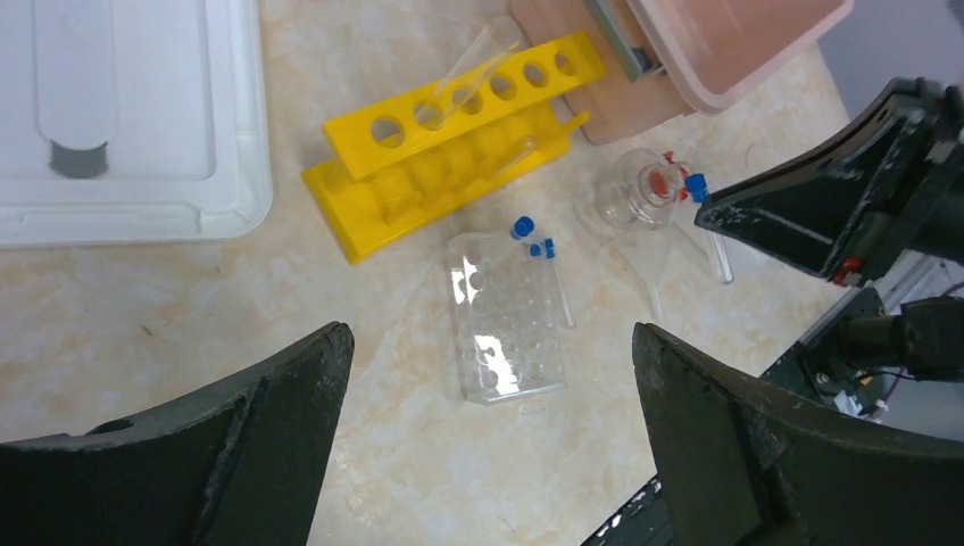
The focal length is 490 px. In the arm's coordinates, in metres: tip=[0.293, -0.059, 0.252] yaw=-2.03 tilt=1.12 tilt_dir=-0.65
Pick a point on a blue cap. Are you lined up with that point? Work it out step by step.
Blue cap: pixel (523, 226)
Going straight down, the gripper lands at: (368, 362)
Error right in the picture ≈ 0.089 m
Error up in the picture ≈ 0.092 m
Picture right, in the arm's axes = (cos(yaw), sin(yaw)) = (cos(-2.03), sin(-2.03)) = (-0.443, -0.896)
Picture up, in the arm's axes = (-sin(yaw), cos(yaw)) = (0.896, -0.443)
Move = error right × picture right + error up × picture up = 0.089 × (-0.443, -0.896) + 0.092 × (0.896, -0.443) = (0.043, -0.120) m
New position = tip + move = (0.293, -0.059) + (0.043, -0.120) = (0.336, -0.179) m
Distance to move = √(0.043² + (-0.120)²) = 0.127 m
Lined up (within 0.02 m)? 0.127 ≥ 0.02, so no
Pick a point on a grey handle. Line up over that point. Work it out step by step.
Grey handle: pixel (637, 65)
Going straight down, the gripper lands at: (368, 362)
Error right in the picture ≈ 0.157 m
Error up in the picture ≈ 0.208 m
Picture right, in the arm's axes = (cos(yaw), sin(yaw)) = (cos(-2.03), sin(-2.03)) = (-0.443, -0.896)
Picture up, in the arm's axes = (-sin(yaw), cos(yaw)) = (0.896, -0.443)
Move = error right × picture right + error up × picture up = 0.157 × (-0.443, -0.896) + 0.208 × (0.896, -0.443) = (0.117, -0.233) m
New position = tip + move = (0.293, -0.059) + (0.117, -0.233) = (0.410, -0.292) m
Distance to move = √(0.117² + (-0.233)²) = 0.261 m
Already lined up (within 0.02 m)? 0.261 ≥ 0.02, so no
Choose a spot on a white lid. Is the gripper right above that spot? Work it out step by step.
White lid: pixel (132, 80)
Going straight down, the gripper lands at: (368, 362)
Error right in the picture ≈ -0.170 m
Error up in the picture ≈ 0.181 m
Picture right, in the arm's axes = (cos(yaw), sin(yaw)) = (cos(-2.03), sin(-2.03)) = (-0.443, -0.896)
Picture up, in the arm's axes = (-sin(yaw), cos(yaw)) = (0.896, -0.443)
Move = error right × picture right + error up × picture up = -0.170 × (-0.443, -0.896) + 0.181 × (0.896, -0.443) = (0.237, 0.072) m
New position = tip + move = (0.293, -0.059) + (0.237, 0.072) = (0.530, 0.013) m
Distance to move = √(0.237² + 0.072²) = 0.248 m
Lined up (within 0.02 m)? 0.248 ≥ 0.02, so no
